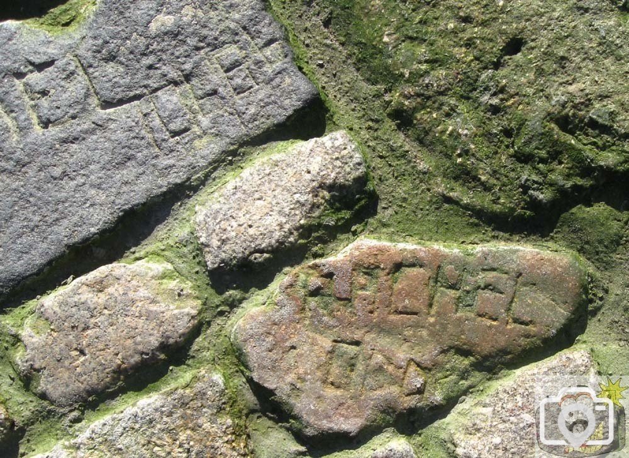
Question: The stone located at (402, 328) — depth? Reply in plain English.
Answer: The stone located at (402, 328) sits about 1067 mm away.

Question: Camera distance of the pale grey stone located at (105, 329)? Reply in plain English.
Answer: 1105 mm, roughly.

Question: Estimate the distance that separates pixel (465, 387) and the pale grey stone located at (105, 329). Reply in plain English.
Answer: Roughly 417 mm in a straight line.

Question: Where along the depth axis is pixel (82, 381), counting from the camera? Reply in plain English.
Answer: Close to 1109 mm.

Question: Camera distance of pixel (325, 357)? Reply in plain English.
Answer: I'd say 1069 mm.

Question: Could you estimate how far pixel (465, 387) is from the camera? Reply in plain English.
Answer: The depth is 1072 mm.

